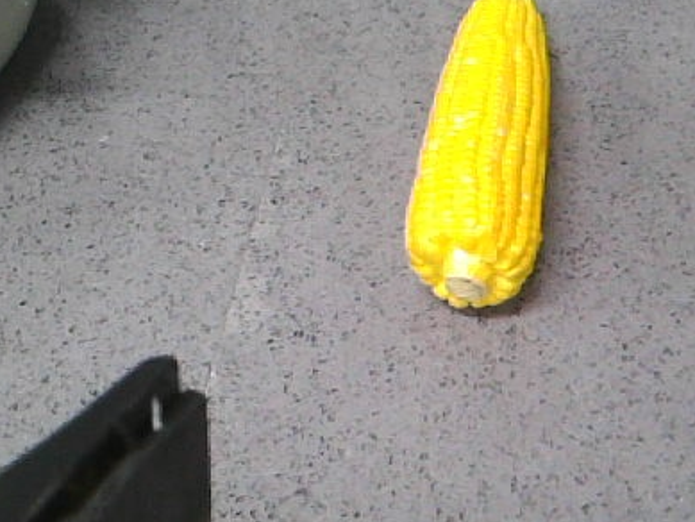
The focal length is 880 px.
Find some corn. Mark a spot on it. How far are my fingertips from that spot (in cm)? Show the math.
Where the fingertips would meet: at (456, 413), depth ≈ 11.7 cm
Corn: at (472, 233), depth ≈ 30.5 cm
Ahead = object depth - fingertip depth = 30.5 - 11.7 = 18.8 cm
Right of the fingertips ≈ 1.0 cm
Down from the fingertips ≈ -1.1 cm
Straight-line distance = √(ahead² + right² + down²) = √(18.8² + 1.0² + (-1.1)²) = 18.9 cm
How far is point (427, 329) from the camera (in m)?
0.331
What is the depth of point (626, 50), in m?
0.430
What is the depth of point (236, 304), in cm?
34.1
